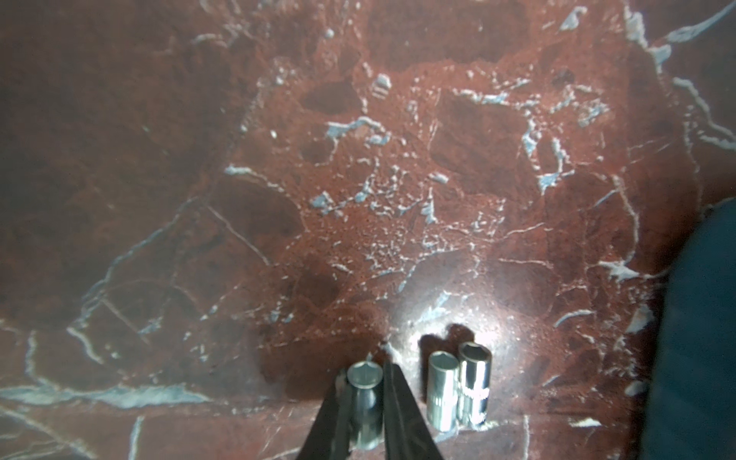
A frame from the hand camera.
Operator: Along the hand's own axes, what displacement gets it to the socket seen at 364,406? Roughly is fine.
Robot: Left: 0 centimetres; down: 0 centimetres; back: 1 centimetre.
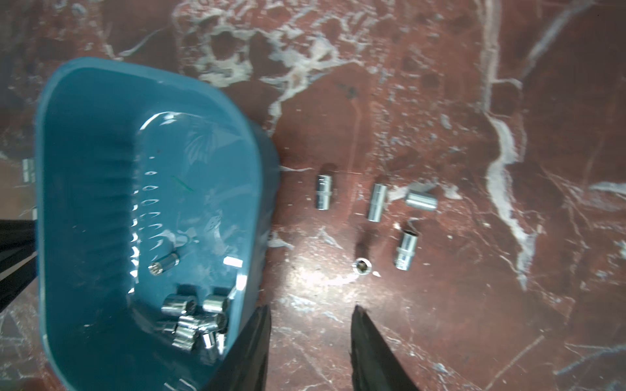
Operator: Along the hand's own axes, what displacement gets it to the storage box seen at 84,169?
[A] left: 18 centimetres; up: 2 centimetres; forward: 10 centimetres
[B] right: 18 centimetres; up: 2 centimetres; forward: 10 centimetres
[C] right: 18 centimetres; down: 2 centimetres; forward: 10 centimetres
[D] left: 18 centimetres; down: 2 centimetres; forward: 10 centimetres
Robot: A
